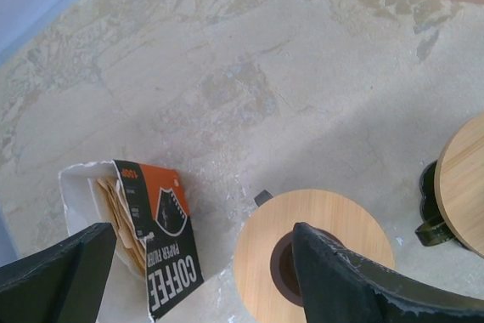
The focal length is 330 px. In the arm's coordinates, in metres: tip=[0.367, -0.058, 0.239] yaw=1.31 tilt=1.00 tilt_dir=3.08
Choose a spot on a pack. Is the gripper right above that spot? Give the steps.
Pack: at (159, 223)
Going straight down, the gripper lands at: (251, 226)
Offset right in the picture ≈ -0.089 m
Offset up in the picture ≈ 0.002 m
Picture right, in the arm's axes = (cos(yaw), sin(yaw)) = (cos(1.31), sin(1.31)) = (0.258, 0.966)
Picture up, in the arm's axes = (-sin(yaw), cos(yaw)) = (-0.966, 0.258)
Move = offset right × picture right + offset up × picture up = -0.089 × (0.258, 0.966) + 0.002 × (-0.966, 0.258) = (-0.025, -0.085) m
Goal = tip + move = (0.367, -0.058) + (-0.025, -0.085) = (0.342, -0.143) m
Length of the move = √((-0.025)² + (-0.085)²) = 0.089 m
Lined up (within 0.02 m)? 0.089 ≥ 0.02, so no
